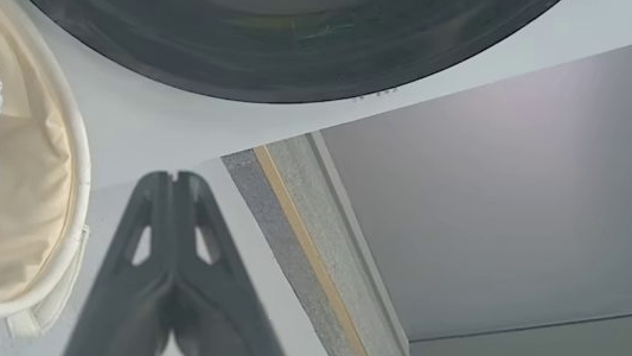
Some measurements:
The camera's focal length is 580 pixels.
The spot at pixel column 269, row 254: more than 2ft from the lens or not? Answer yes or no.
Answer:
yes
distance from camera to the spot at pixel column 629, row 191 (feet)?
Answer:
5.3ft
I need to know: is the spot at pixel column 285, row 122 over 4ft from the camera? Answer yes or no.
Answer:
no
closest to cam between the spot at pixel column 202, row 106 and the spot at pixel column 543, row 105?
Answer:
the spot at pixel column 202, row 106
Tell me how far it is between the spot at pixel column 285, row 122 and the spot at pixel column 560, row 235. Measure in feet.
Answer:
4.6ft
